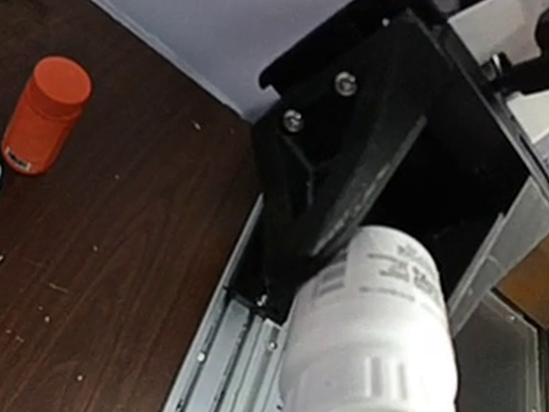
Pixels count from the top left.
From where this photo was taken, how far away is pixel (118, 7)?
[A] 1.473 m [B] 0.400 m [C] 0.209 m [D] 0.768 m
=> D
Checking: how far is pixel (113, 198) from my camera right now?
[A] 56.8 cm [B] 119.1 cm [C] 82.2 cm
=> A
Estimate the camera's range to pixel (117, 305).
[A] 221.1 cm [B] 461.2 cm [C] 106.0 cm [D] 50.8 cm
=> D
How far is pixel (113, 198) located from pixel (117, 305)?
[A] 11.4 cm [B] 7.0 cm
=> A
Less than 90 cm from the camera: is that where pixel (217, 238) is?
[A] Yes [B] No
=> A
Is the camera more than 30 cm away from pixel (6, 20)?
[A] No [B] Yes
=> B
